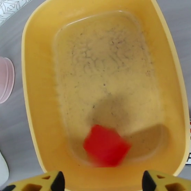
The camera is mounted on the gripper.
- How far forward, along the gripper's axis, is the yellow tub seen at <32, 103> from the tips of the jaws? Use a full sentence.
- The forward offset of the yellow tub seen at <32, 103> from the gripper's fingertips along the gripper's pointing direction is 7.4 cm.
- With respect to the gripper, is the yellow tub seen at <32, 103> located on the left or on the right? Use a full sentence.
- The side of the gripper that the yellow tub seen at <32, 103> is on is the left.
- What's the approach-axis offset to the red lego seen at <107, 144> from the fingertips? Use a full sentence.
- In the gripper's forward direction, the gap from the tips to the red lego seen at <107, 144> measures 7.1 cm.
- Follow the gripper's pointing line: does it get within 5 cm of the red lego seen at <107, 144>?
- Yes
